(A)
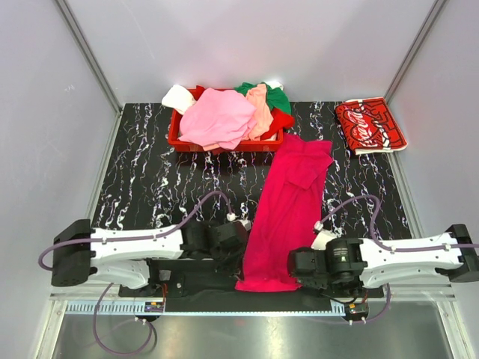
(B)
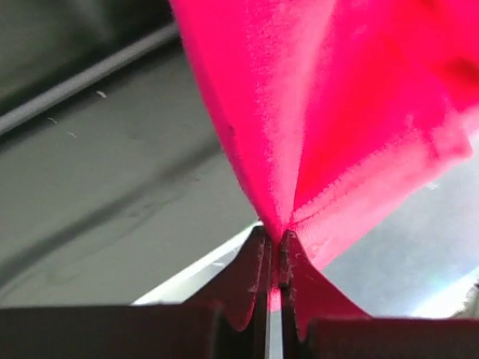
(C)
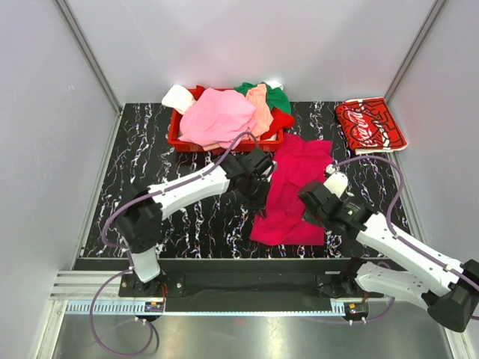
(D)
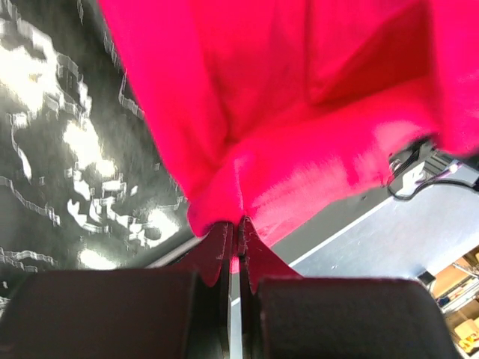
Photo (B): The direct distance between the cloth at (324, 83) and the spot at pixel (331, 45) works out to 15 millimeters.
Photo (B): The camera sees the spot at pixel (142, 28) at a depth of 161 millimeters.
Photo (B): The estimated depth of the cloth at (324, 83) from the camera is 150 millimeters.
